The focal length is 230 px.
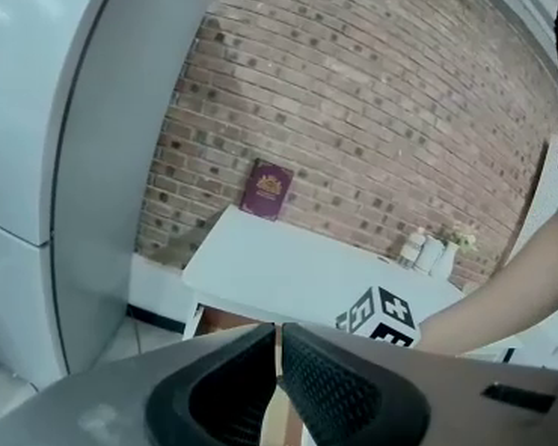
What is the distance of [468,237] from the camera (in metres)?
0.924

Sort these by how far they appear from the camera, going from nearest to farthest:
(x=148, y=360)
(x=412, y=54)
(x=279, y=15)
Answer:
(x=148, y=360)
(x=279, y=15)
(x=412, y=54)

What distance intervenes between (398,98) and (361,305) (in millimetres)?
968

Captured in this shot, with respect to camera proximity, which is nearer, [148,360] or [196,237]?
[148,360]

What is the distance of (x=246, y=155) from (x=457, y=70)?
113.2 centimetres

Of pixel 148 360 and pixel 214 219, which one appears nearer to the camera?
pixel 148 360

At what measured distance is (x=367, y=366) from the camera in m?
0.061

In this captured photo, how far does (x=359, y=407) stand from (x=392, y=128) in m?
1.074

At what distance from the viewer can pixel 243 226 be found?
75.6 cm

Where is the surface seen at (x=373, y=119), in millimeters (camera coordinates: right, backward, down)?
(404, -880, -437)

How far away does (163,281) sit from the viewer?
1005 millimetres

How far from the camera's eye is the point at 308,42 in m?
0.763

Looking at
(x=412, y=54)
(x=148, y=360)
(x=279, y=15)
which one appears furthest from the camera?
(x=412, y=54)

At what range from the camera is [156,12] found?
1.293ft

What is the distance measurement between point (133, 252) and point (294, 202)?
0.784 m

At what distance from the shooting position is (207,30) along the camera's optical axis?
711 mm

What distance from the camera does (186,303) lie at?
104.4 centimetres

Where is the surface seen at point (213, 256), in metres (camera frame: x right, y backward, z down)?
(-0.146, -0.496, 0.077)

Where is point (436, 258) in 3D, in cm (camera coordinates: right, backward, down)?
(78.7, -101.6, 18.4)

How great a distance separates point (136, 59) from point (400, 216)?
1174 millimetres

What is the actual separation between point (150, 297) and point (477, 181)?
1.812m

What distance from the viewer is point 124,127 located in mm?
516
